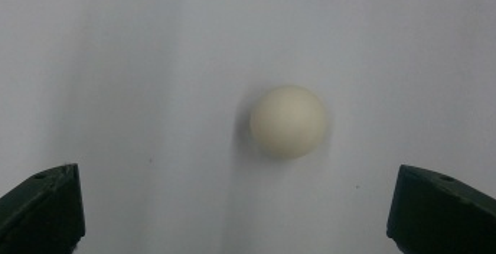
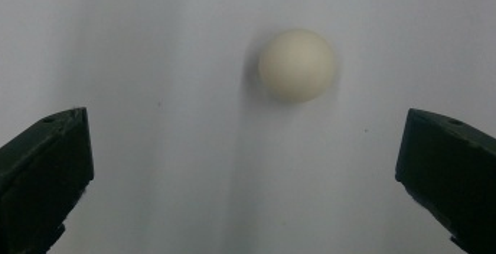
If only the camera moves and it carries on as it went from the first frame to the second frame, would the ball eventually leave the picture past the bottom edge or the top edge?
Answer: The top edge.
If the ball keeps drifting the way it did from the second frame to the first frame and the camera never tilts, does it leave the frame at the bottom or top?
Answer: Bottom.
